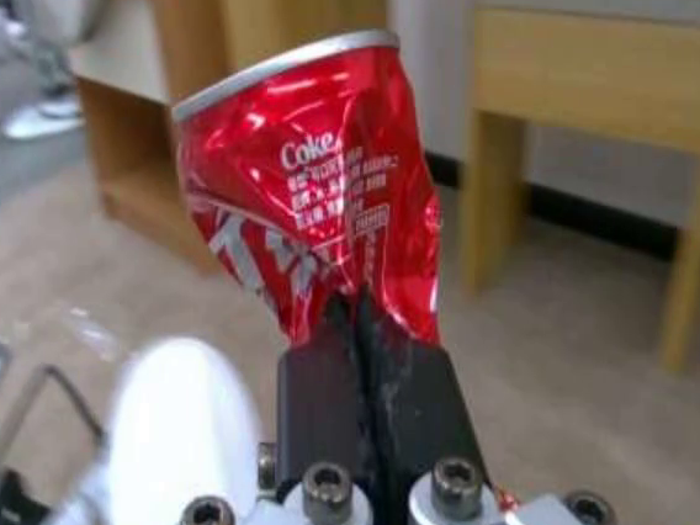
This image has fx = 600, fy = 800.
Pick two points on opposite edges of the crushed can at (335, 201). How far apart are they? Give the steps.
Real span ≈ 5.2 cm
Opposite edges: (201, 234), (430, 179)
Span in the image = √((430 − 201)² + (234 − 179)²) = 236 px
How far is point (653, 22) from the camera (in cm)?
72.5
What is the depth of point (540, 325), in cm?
99.9
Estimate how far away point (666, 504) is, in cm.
75.0
